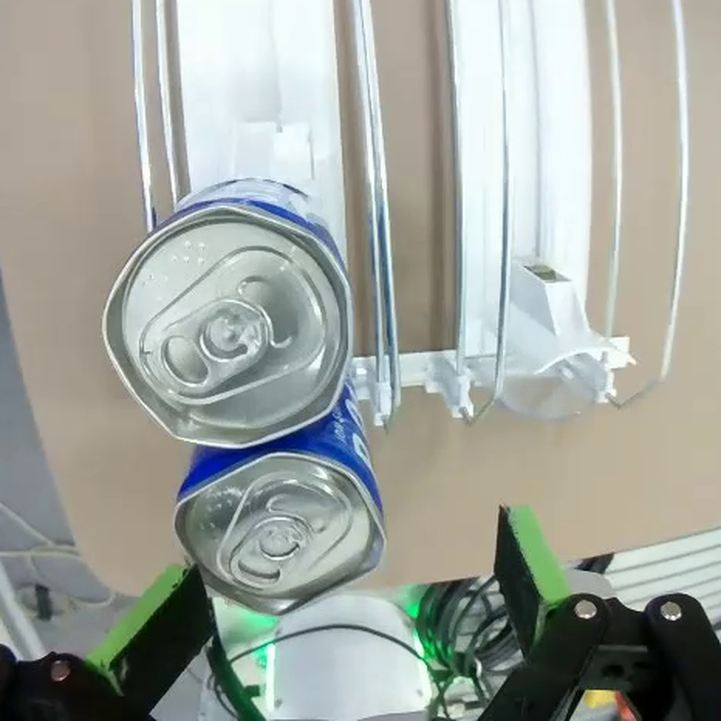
breadth of the can near (229, 310) (cm) = 5.1
distance camera to the can near (229, 310) (cm) = 10.8
